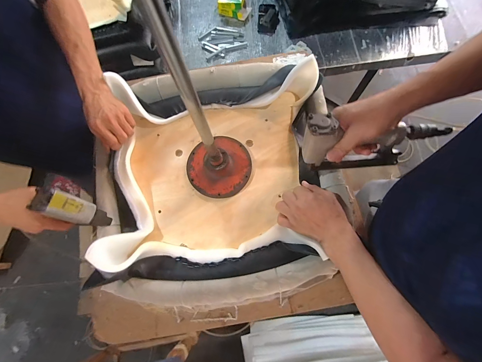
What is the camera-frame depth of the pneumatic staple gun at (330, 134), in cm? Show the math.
Opposite edges: (306, 118), (451, 133)
Physical size across the view ≈ 27.6 cm
Size in the image = √((451 - 306)² + (133 - 118)²) = 146 px
Focal length ≈ 230 px
Depth = focal length · physical size / size in the image = 230 · 27.6 / 146 = 43.5 cm
